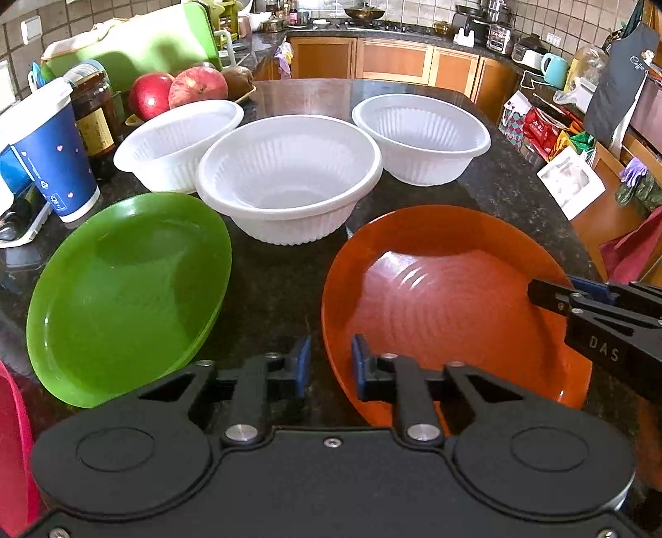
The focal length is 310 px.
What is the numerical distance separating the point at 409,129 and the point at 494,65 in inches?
101.82

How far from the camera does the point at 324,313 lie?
6.75 inches

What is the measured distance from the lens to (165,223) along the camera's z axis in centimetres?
23.8

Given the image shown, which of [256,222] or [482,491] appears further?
[256,222]

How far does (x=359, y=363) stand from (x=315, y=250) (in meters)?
0.133

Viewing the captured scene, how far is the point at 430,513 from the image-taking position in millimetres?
37

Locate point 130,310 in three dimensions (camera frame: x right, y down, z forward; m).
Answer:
(-0.148, 0.030, 0.188)

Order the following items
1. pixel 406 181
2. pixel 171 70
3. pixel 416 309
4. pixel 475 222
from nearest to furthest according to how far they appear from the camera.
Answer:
pixel 416 309
pixel 475 222
pixel 406 181
pixel 171 70

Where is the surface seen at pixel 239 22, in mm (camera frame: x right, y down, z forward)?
(-653, -1684, 1533)

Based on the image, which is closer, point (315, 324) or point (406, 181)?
point (315, 324)

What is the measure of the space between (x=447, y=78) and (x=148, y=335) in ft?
9.021

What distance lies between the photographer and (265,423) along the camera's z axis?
0.062 metres

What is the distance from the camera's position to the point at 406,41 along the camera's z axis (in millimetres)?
1879

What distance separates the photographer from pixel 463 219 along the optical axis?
0.227 m

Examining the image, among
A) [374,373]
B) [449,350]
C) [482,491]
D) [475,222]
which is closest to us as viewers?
[482,491]

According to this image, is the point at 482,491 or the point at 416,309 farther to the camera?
the point at 416,309

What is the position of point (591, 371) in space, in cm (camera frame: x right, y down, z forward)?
(16.8, 6.7, 14.3)

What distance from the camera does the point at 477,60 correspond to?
6.322 feet

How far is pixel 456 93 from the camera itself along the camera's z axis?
1.637ft

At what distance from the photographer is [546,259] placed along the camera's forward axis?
0.653 ft

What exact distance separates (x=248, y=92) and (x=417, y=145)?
0.922 ft

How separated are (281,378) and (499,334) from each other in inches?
6.13

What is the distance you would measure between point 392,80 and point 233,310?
8.476ft
